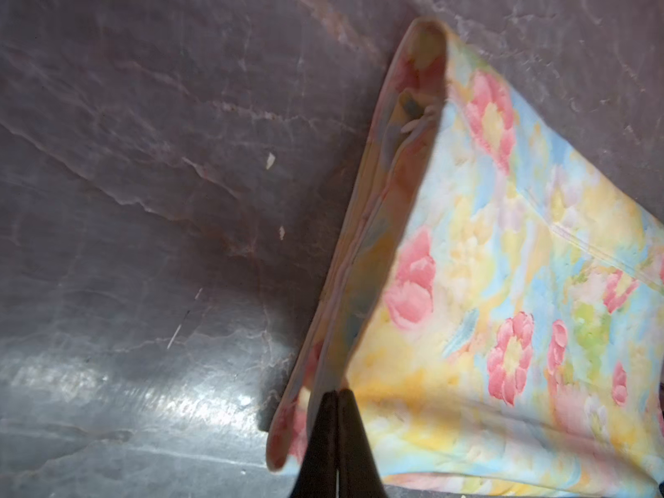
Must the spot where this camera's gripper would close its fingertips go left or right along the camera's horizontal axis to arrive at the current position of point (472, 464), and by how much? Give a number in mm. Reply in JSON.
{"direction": "right", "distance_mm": 72}

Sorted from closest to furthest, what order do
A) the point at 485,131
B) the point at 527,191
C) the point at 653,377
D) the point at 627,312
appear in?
the point at 485,131 < the point at 527,191 < the point at 627,312 < the point at 653,377

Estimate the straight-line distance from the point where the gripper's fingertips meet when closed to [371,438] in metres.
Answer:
0.031

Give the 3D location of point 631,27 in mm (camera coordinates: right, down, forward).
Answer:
(253, -175, 229)

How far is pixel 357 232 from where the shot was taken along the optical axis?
0.129 m

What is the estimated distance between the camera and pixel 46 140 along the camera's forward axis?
0.091 metres

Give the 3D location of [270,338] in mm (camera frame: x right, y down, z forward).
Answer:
(-28, 39, 130)

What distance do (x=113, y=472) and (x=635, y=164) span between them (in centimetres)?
43.3

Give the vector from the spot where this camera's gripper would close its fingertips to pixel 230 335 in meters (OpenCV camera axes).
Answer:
(-0.045, -0.015, 0.028)

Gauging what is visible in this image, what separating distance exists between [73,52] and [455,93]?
13.9 cm

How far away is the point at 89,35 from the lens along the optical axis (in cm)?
9.2

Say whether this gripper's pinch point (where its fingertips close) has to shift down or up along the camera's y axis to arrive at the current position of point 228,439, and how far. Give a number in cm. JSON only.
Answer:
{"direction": "down", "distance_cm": 3.0}

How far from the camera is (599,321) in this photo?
221 mm

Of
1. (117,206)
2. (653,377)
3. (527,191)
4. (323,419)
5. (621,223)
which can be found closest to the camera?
(323,419)

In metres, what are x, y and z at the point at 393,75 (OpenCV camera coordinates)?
(0.030, -0.079, 0.135)

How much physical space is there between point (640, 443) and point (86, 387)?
0.400m

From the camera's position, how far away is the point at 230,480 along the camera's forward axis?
0.427ft

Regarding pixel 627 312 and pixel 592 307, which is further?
pixel 627 312

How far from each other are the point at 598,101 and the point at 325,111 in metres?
0.244

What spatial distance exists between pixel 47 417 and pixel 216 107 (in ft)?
0.392

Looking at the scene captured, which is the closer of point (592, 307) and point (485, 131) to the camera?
point (485, 131)

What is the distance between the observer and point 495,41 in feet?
0.544

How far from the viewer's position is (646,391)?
25.7 centimetres

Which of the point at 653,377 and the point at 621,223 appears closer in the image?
the point at 621,223

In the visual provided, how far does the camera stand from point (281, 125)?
0.395 ft

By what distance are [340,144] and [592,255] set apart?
0.685ft

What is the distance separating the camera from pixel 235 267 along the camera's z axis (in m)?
0.120
